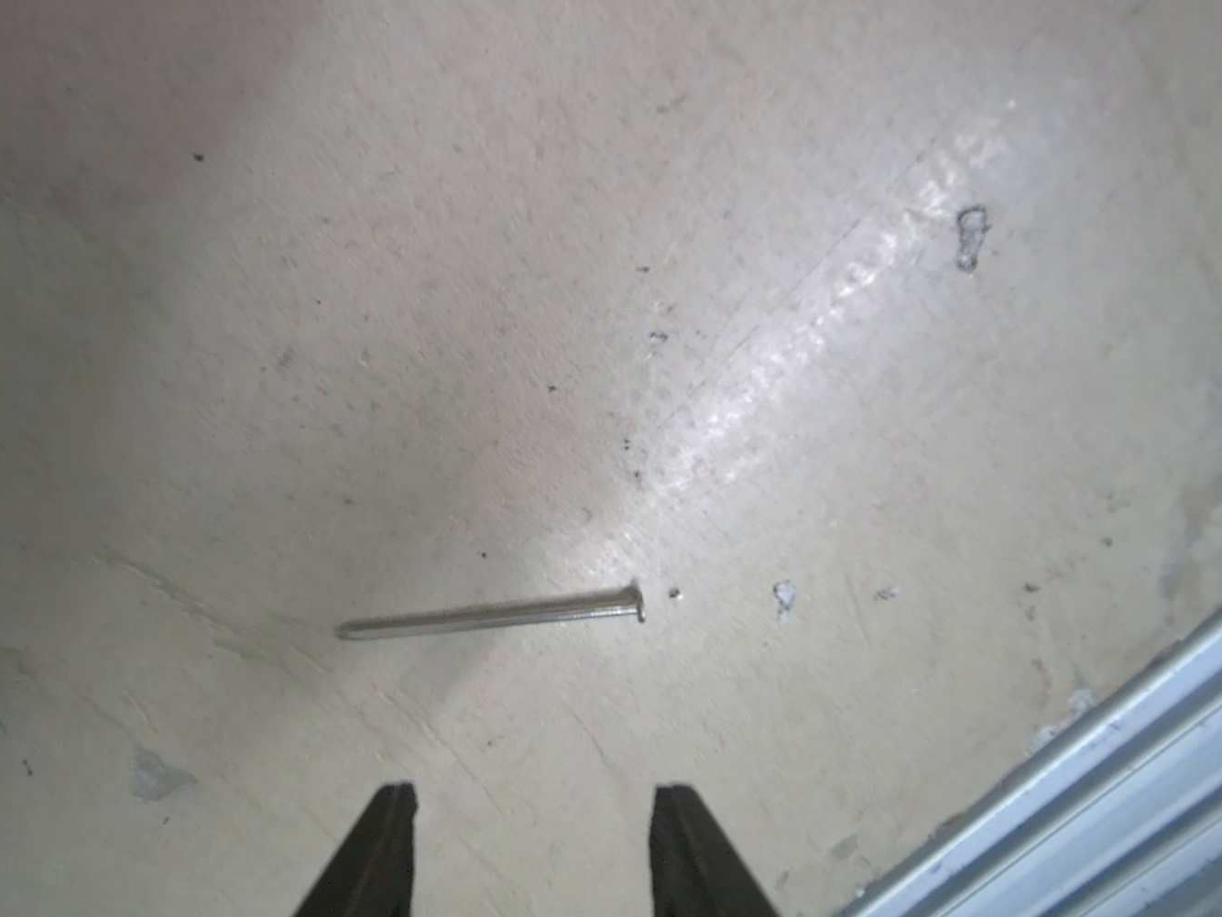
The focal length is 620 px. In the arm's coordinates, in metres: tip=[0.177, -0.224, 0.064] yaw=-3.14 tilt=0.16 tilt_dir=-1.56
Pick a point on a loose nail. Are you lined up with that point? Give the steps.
Loose nail: at (489, 615)
Spot straight below the gripper: (546, 624)
Error right in the picture ≈ -0.013 m
Error up in the picture ≈ 0.002 m
Picture right, in the arm's axes = (cos(yaw), sin(yaw)) = (cos(-3.14), sin(-3.14)) = (-1.000, -0.002)
Picture up, in the arm's axes = (-sin(yaw), cos(yaw)) = (0.002, -1.000)
Move = error right × picture right + error up × picture up = -0.013 × (-1.000, -0.002) + 0.002 × (0.002, -1.000) = (0.013, -0.002) m
Goal = tip + move = (0.177, -0.224) + (0.013, -0.002) = (0.190, -0.226) m
Distance to move = √(0.013² + (-0.002)²) = 0.013 m
Lined up (within 0.02 m)? 0.013 < 0.02, so yes
